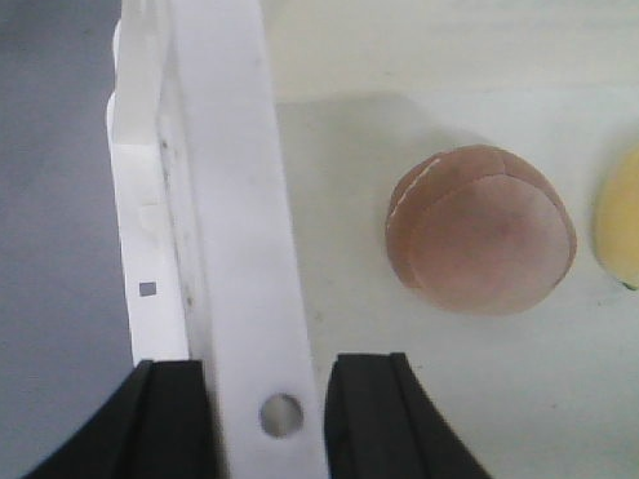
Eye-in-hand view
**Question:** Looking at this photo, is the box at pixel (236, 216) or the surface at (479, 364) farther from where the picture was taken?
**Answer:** surface at (479, 364)

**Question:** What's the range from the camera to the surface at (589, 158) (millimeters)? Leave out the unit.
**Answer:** 390

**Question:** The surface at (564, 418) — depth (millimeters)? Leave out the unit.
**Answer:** 352

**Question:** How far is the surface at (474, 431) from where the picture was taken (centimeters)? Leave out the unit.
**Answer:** 33.9

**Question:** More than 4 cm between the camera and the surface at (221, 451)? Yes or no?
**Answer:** yes

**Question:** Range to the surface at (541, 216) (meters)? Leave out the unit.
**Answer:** 0.321

